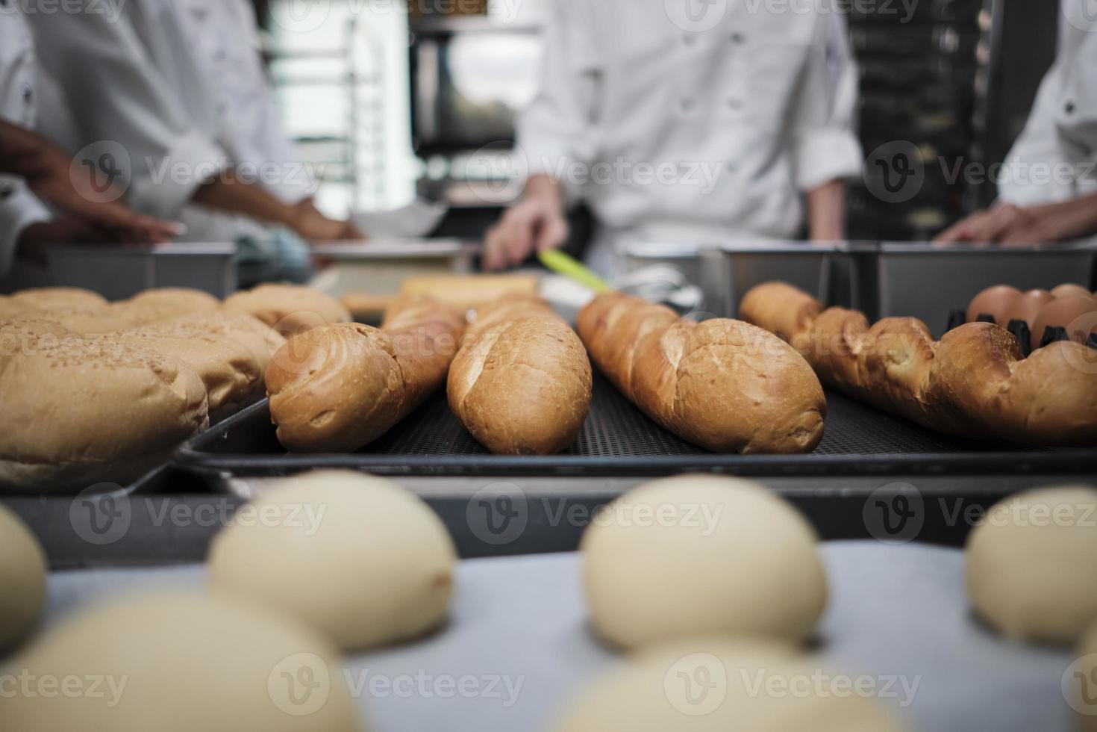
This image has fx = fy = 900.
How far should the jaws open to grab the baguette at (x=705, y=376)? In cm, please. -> 6.8
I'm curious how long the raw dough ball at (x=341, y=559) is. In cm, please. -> 9.7
